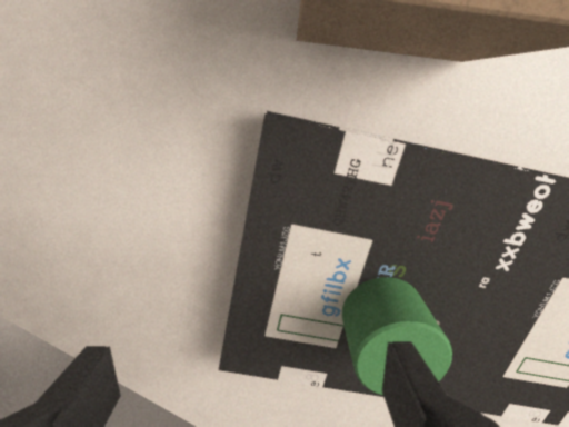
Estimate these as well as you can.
nearer the camera, the cylinder near x=390, y=320 or the spot at pixel x=158, y=140	The cylinder near x=390, y=320
range to the book near x=416, y=236	160mm
depth reading for the spot at pixel x=321, y=135	143mm
